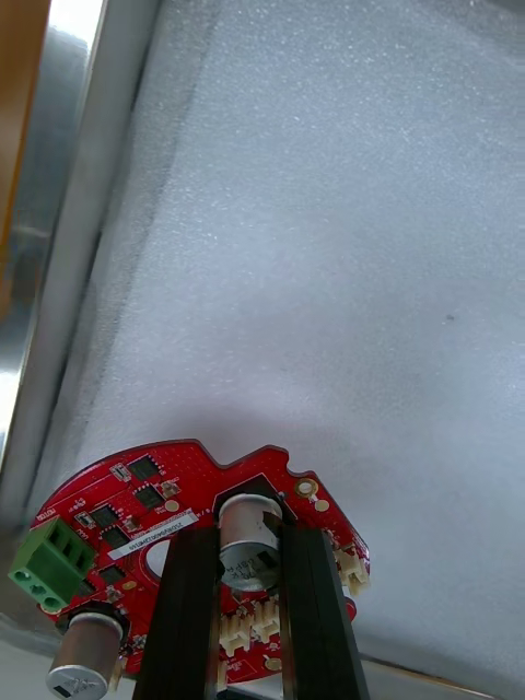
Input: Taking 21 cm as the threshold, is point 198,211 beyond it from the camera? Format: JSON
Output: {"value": false}
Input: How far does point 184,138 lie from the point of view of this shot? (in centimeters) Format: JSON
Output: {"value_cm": 11.6}
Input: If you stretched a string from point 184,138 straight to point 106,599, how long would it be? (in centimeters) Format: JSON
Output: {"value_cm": 12.9}
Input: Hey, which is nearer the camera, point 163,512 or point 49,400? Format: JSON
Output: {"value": "point 163,512"}
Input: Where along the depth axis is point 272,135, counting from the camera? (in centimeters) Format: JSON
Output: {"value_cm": 11.6}
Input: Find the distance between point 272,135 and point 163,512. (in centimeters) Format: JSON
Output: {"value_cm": 10.4}
